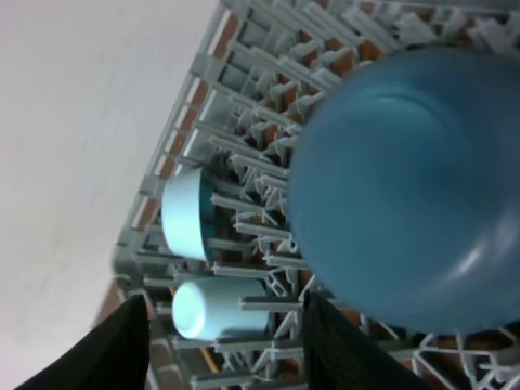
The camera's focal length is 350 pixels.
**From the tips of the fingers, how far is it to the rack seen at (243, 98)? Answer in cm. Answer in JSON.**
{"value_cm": 41.8}

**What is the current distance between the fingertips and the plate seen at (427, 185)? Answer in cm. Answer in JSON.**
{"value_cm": 17.1}

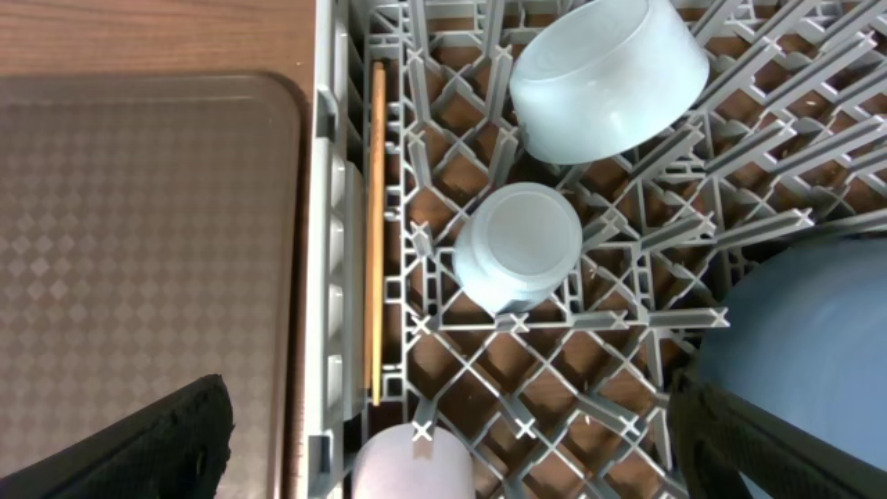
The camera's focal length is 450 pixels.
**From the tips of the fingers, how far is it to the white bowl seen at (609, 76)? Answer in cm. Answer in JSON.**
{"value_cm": 20.8}

